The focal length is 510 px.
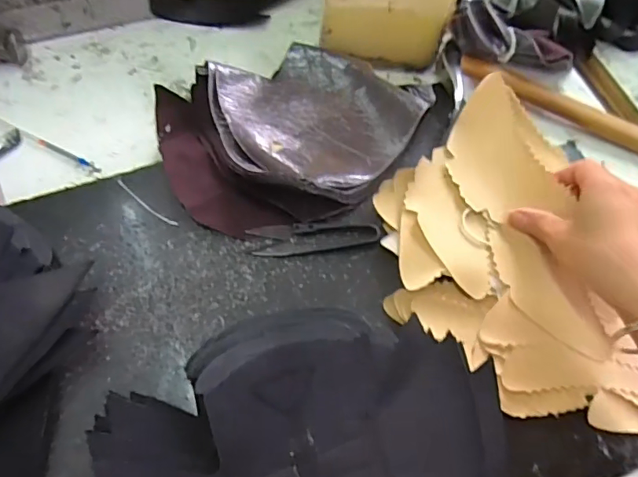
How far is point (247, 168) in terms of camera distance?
39.5 centimetres

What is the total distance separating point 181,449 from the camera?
0.885 ft

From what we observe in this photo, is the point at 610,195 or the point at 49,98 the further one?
the point at 49,98

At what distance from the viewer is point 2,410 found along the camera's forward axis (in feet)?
1.01

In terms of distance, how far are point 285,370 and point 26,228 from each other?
21.9 cm

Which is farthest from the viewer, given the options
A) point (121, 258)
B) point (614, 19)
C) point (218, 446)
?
point (614, 19)

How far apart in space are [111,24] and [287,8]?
0.576 feet

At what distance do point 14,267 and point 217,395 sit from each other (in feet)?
0.58

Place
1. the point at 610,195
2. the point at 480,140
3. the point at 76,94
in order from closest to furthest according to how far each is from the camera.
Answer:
the point at 610,195, the point at 480,140, the point at 76,94

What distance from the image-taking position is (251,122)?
0.42 meters

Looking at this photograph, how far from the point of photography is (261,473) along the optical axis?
0.881 ft

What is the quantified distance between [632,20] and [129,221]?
0.53m

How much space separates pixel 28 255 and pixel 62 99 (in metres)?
0.18

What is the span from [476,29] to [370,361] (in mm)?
310

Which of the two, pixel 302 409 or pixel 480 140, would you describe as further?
pixel 480 140

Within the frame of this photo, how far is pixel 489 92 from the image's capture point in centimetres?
42.3

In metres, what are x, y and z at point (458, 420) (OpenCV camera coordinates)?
(0.079, 0.104, 0.288)

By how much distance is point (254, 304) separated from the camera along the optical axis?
368 mm

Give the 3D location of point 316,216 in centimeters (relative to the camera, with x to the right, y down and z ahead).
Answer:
(-0.2, -1.7, 39.4)

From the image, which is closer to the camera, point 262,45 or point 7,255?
point 7,255

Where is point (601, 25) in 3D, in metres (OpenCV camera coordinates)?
(0.292, -0.221, 0.524)

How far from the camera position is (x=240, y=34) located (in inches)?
20.02

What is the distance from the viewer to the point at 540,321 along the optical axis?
36.6 centimetres
